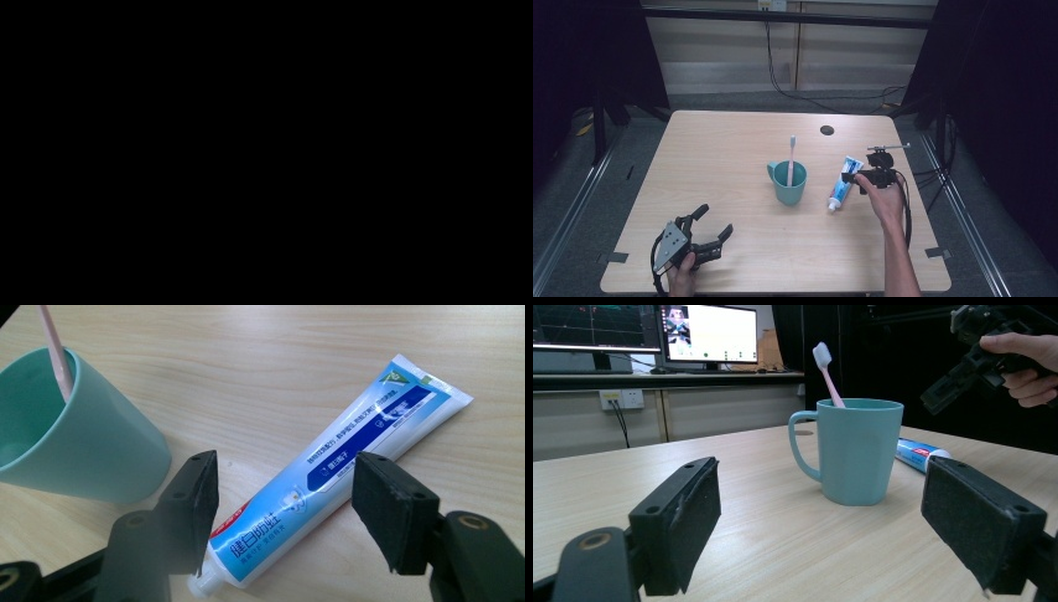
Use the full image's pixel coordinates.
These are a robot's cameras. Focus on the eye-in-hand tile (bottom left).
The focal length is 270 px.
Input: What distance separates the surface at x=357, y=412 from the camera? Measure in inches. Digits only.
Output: 6.8
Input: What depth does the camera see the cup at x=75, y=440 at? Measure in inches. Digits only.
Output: 5.6
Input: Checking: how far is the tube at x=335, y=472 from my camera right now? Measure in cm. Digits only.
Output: 15.8
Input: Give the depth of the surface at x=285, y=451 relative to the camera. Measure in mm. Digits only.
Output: 203
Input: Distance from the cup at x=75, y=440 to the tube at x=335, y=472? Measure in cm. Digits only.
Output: 14.5
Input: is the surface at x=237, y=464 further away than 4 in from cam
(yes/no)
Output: yes
